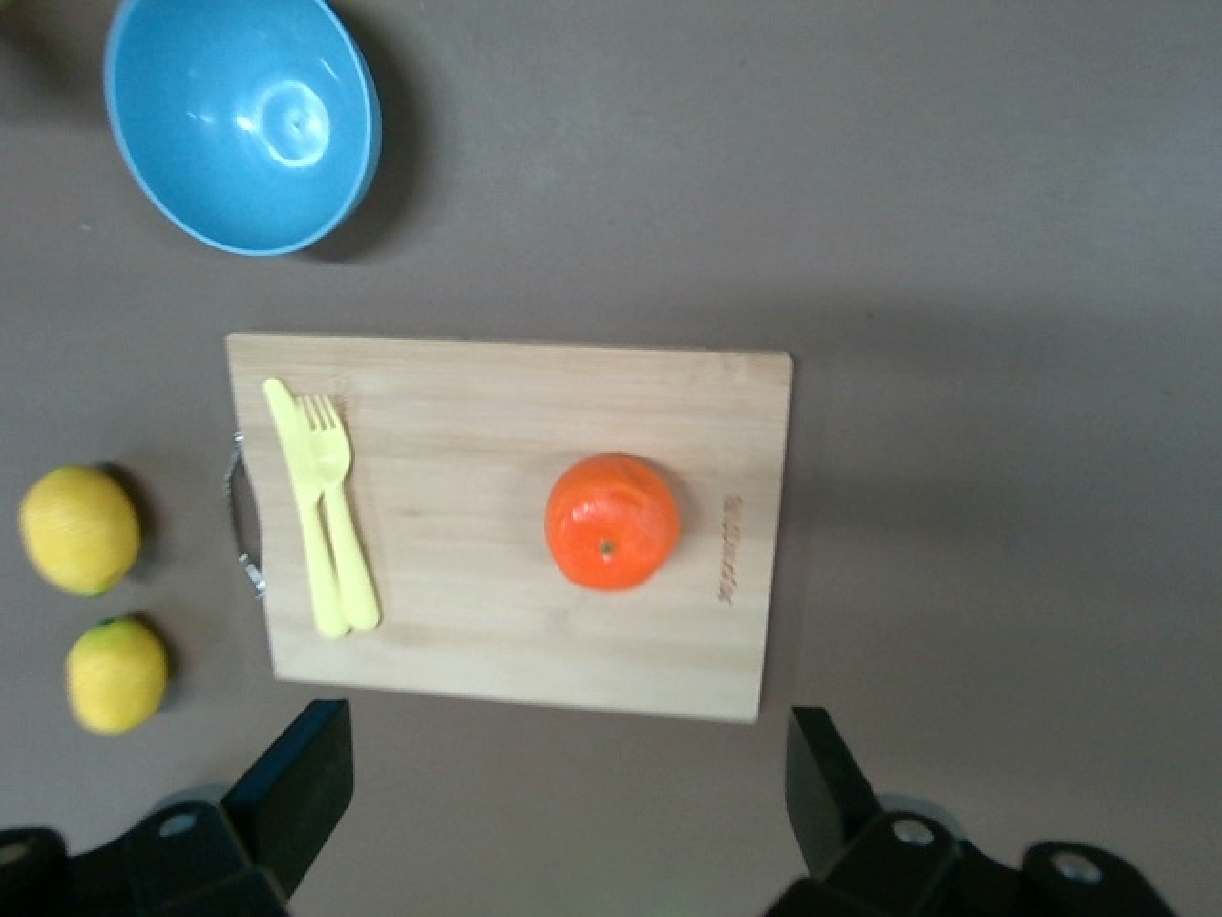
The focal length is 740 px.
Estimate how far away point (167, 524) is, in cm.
49.4
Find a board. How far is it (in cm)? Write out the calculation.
Position in the image: (480, 631)
Endpoints: (258, 519), (775, 538)
Size in pixels = sqrt((775 - 258)**2 + (538 - 519)**2) = 517 px
Actual size ~ 32.6 cm
Depth = focal length * actual size / size in pixels = 740 * 32.6 / 517 = 46.7 cm
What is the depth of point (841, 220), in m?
0.393
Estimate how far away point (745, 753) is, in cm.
50.3
